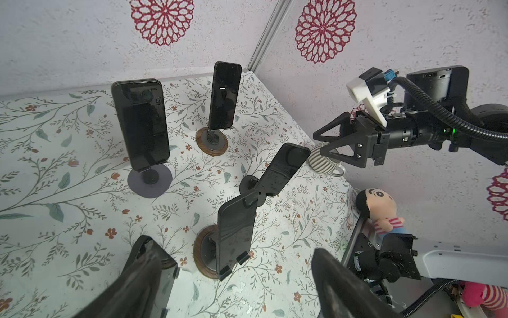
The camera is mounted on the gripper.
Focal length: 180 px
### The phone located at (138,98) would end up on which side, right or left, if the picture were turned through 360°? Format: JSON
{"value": "left"}

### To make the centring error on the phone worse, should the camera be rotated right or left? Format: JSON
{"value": "right"}

